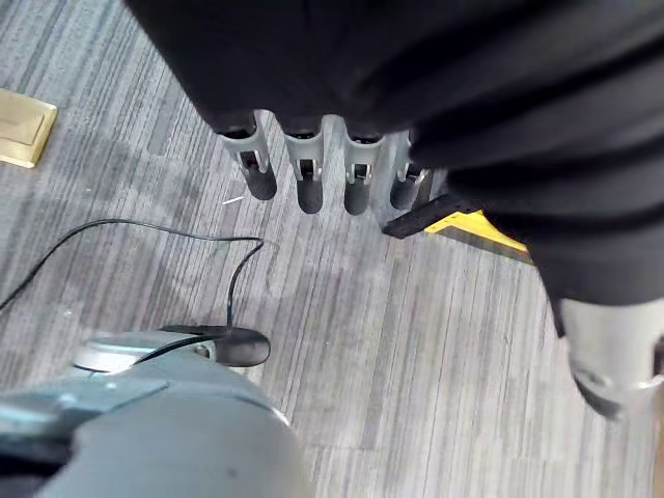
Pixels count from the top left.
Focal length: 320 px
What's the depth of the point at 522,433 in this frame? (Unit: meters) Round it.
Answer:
0.79 m
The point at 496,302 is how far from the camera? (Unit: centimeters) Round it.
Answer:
78 cm
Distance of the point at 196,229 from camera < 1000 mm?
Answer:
yes
